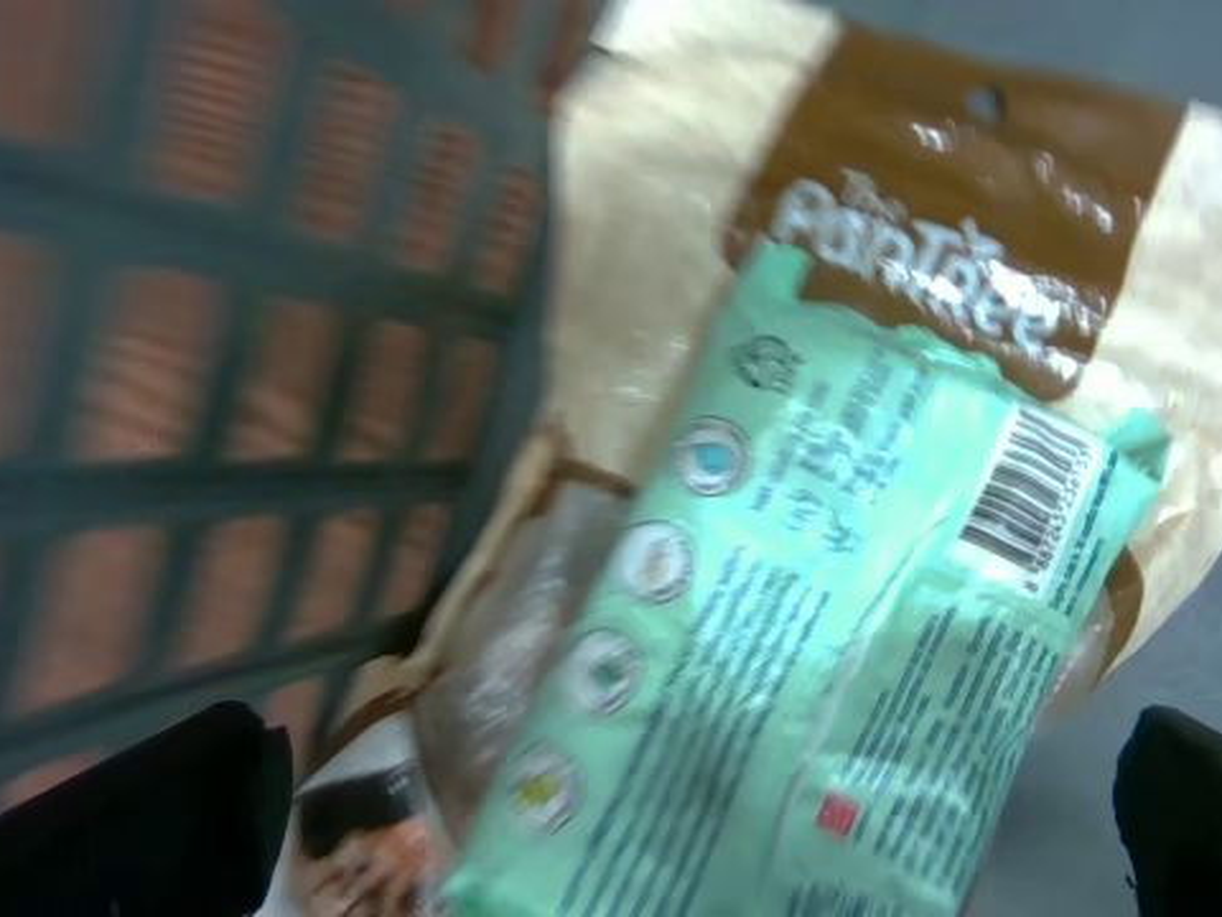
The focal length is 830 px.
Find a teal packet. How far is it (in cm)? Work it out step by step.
Position in the image: (762, 762)
Endpoints: (607, 572), (1014, 765)
Span in the image = sqrt((1014 - 607)^2 + (765 - 572)^2) = 450 px
True span: about 7.0 cm
Distance from the camera = focal length * true span / span in the image = 830 * 7.0 / 450 = 12.9 cm
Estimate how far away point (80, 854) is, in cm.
6.6
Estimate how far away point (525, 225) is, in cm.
17.3
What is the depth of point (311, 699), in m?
0.165
